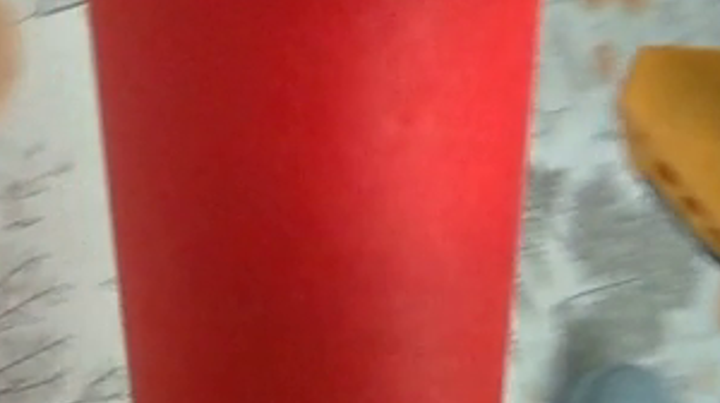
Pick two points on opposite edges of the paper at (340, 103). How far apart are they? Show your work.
Real size ≈ 2.1 cm
Edges: (102, 103), (529, 103)
Apparent size = 529 − 102 = 427 px
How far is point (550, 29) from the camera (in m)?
0.417
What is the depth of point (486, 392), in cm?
4.9
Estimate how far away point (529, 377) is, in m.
0.386
